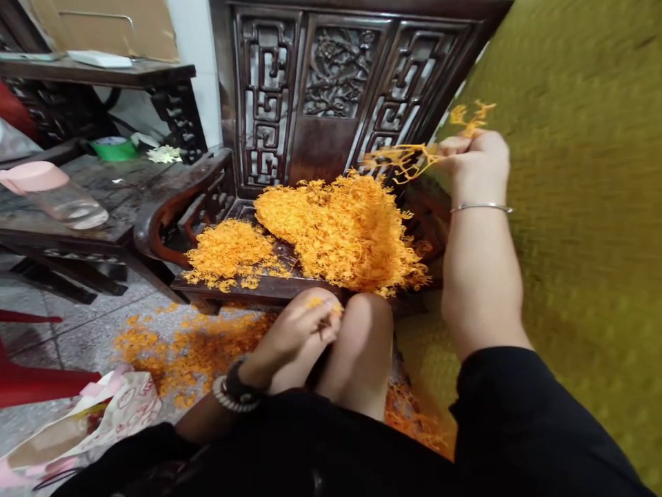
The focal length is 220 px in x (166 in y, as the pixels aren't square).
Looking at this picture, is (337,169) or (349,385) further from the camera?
(337,169)

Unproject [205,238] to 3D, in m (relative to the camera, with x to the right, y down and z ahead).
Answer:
(-0.313, -0.033, 0.494)

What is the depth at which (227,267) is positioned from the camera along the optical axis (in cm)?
49.4

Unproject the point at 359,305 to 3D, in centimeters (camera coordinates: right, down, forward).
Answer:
(5.2, 14.5, 44.7)

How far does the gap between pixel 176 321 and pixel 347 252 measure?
68.9 centimetres

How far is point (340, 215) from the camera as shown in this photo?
1.894 feet

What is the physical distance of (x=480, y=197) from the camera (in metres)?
0.281

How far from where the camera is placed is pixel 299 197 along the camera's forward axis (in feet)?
2.090

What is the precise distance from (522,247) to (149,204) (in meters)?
0.637

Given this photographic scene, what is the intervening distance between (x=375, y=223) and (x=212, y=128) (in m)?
0.643

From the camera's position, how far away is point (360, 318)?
0.435 m

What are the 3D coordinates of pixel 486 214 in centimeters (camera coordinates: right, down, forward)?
(16.6, -5.0, 27.8)

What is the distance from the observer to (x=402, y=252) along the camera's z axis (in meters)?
0.495

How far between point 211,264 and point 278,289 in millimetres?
181

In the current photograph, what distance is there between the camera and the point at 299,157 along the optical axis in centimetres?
67.0

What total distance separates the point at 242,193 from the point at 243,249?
1.218 ft

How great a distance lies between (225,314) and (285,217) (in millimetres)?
540

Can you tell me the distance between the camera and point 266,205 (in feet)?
1.978

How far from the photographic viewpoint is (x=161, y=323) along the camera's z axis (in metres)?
0.675
